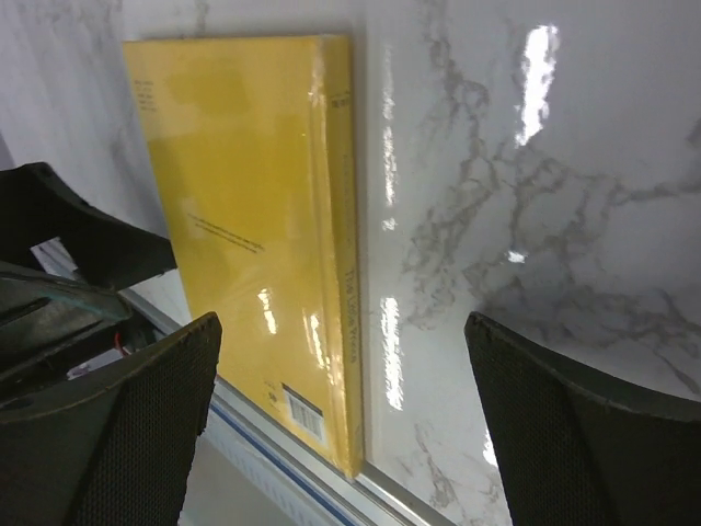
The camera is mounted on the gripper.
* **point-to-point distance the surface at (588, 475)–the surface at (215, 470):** 472 mm
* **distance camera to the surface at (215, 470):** 465 mm
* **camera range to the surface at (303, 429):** 240 mm
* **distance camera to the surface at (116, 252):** 287 mm
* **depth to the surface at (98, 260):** 288 mm
